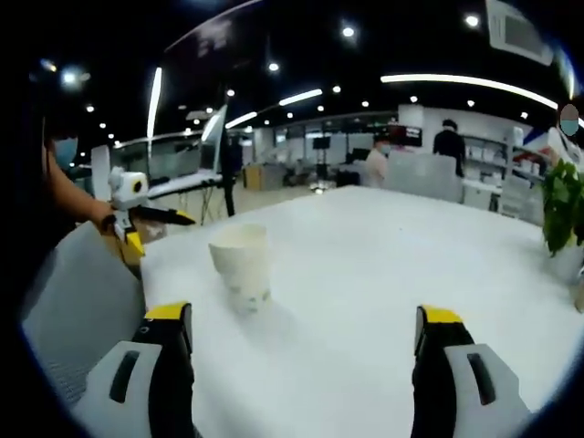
Of pixel (154, 159) and pixel (334, 348), the camera is farther from pixel (154, 159).
In the real scene, pixel (363, 119) and pixel (412, 203) are separated by two hundred eight inches, point to point.
Given pixel (287, 130) and pixel (343, 281), the farther one from the lens is pixel (287, 130).
In this image, the depth of pixel (372, 347) is roughly seven inches.
In this photo, of pixel (363, 119) and pixel (412, 203), the one closer to the camera is pixel (412, 203).
A straight line from pixel (334, 348) to pixel (343, 281) would be five inches long.
